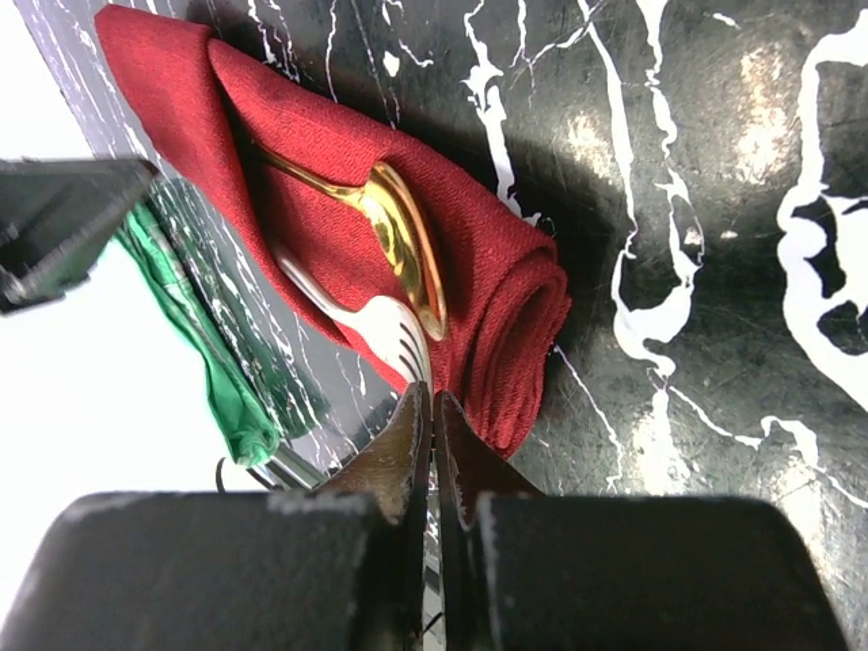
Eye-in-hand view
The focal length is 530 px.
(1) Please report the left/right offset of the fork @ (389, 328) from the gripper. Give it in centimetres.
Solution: 1.4 centimetres left
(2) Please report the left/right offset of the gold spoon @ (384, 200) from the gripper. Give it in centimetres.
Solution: 1.3 centimetres left
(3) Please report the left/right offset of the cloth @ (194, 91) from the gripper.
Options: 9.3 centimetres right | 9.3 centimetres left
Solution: 9.3 centimetres left
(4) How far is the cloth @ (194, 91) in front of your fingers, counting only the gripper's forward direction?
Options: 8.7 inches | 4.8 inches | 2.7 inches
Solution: 4.8 inches
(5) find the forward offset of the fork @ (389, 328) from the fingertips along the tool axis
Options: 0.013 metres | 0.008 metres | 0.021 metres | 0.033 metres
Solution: 0.033 metres
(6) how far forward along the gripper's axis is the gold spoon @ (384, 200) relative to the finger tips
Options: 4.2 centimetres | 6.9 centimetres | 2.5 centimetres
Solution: 4.2 centimetres
